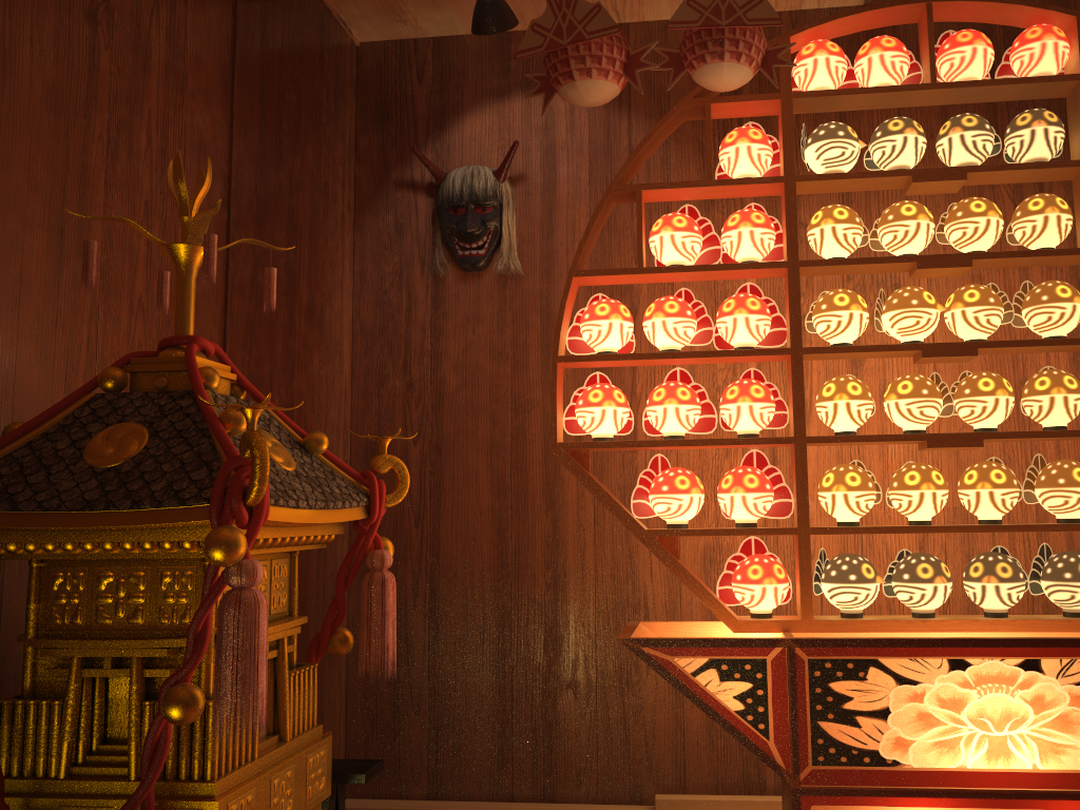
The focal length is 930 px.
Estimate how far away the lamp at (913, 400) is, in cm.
230.8
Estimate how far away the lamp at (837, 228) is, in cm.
237.3
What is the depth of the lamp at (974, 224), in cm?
233.3
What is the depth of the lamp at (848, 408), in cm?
231.9
